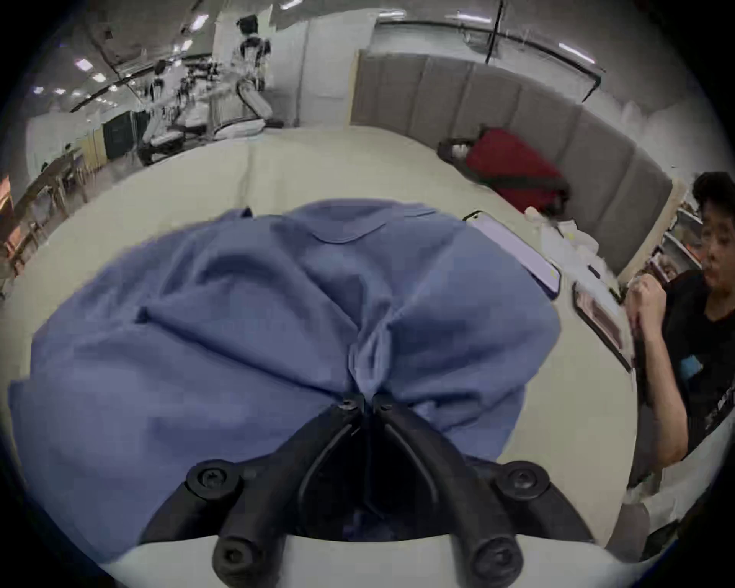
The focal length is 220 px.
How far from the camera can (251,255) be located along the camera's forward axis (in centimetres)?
18.3

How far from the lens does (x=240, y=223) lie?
191mm

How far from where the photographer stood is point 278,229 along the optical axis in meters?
0.200

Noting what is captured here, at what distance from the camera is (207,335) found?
0.157 metres

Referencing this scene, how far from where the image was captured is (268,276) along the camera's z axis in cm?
18.3

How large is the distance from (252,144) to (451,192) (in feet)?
1.634

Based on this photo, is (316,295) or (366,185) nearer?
(316,295)

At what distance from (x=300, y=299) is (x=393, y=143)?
22.17 inches

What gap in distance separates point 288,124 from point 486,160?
3.194 meters

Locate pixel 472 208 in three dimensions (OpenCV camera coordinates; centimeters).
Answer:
(16.8, -14.0, 30.7)

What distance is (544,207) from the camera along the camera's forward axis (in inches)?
14.03

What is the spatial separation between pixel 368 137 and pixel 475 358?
2.179ft

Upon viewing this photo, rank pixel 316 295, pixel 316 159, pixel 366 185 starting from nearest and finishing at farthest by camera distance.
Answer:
1. pixel 316 295
2. pixel 366 185
3. pixel 316 159

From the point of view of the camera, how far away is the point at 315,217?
19.0cm

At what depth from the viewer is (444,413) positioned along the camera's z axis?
134mm

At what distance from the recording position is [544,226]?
0.339 meters

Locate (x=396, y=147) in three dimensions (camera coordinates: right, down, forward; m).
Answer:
(0.073, -0.384, 0.484)

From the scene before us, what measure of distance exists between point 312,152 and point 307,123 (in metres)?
2.739

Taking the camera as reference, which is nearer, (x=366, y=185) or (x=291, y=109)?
(x=366, y=185)

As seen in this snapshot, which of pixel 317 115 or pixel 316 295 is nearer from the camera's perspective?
pixel 316 295

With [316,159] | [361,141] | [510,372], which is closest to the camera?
[510,372]

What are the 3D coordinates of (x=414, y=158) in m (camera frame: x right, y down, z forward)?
(0.108, -0.320, 0.440)

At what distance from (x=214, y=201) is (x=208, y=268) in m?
0.102
